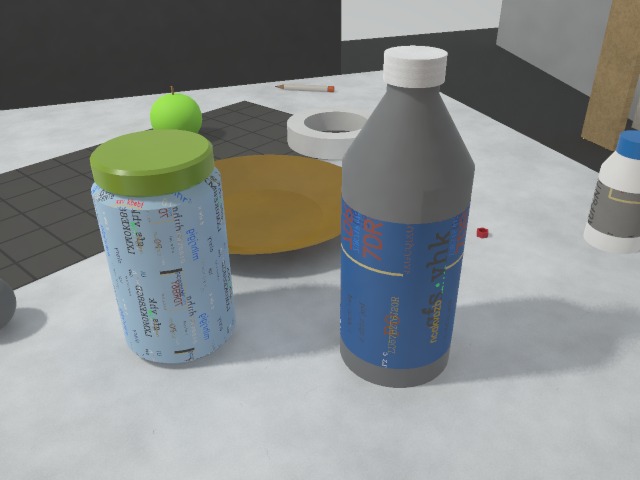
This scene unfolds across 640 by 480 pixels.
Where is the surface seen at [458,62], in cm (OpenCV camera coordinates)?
(111.4, -142.7, 460.6)

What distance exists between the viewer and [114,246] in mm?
316

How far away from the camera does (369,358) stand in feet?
1.097

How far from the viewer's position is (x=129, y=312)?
1.111 ft

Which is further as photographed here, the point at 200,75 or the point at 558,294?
the point at 200,75

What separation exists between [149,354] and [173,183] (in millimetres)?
116

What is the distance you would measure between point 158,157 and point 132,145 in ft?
0.086

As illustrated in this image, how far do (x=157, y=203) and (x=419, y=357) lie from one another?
16.9 cm

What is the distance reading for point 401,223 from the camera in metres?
0.283

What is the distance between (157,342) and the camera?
0.343 m

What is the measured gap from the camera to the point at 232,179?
568 millimetres

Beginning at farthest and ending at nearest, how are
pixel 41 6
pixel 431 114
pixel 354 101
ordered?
1. pixel 41 6
2. pixel 354 101
3. pixel 431 114

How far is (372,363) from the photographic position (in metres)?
0.335

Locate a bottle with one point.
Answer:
(403,227)

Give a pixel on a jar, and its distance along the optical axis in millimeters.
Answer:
(165, 242), 309 millimeters

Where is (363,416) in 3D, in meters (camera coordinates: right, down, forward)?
(0.024, 0.099, 0.321)

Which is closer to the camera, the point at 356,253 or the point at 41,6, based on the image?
the point at 356,253

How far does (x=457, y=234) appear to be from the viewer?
0.977ft

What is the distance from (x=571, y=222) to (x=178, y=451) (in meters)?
0.387
